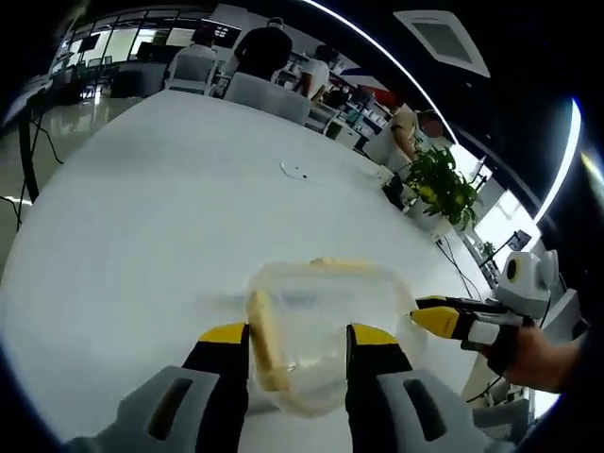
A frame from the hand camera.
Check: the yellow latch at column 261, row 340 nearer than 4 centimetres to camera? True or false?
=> False.
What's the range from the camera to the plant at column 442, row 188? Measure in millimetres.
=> Around 599 millimetres.
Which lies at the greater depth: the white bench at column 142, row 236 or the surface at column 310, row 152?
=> The surface at column 310, row 152.
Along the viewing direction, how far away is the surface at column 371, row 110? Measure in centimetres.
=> Around 379.4 centimetres.
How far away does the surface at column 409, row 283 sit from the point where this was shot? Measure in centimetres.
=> Around 35.8 centimetres.
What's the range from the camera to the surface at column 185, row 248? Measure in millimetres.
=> Around 185 millimetres.
